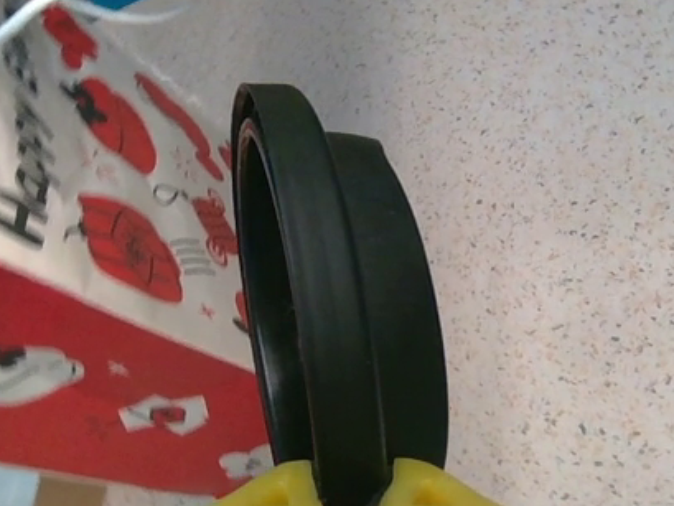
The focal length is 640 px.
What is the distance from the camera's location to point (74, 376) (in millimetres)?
250

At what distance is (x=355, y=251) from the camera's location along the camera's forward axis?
0.263 ft

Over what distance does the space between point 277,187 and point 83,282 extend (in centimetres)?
15.1

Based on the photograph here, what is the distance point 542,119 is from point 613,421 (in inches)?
7.33

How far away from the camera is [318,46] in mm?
538

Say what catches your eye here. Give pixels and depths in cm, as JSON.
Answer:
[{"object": "red-and-white paper bag", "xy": [65, 285], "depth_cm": 20.5}, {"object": "round black lid", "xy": [345, 285], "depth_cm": 7.7}]

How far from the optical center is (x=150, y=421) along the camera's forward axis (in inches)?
11.54

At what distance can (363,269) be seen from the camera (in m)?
0.09

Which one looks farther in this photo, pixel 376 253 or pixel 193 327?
pixel 193 327

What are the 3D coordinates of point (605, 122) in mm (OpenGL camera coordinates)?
(156, 76, -372)

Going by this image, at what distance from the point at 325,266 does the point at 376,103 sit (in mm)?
416

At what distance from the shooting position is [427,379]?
9.2 centimetres

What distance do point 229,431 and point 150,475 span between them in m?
0.05

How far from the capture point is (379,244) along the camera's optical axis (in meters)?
0.09

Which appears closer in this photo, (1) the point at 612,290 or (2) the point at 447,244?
(1) the point at 612,290

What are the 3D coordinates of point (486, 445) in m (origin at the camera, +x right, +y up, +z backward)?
(0.079, -0.102, -0.336)

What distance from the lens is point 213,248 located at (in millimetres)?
313

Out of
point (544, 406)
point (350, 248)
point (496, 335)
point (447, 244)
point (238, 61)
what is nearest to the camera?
point (350, 248)
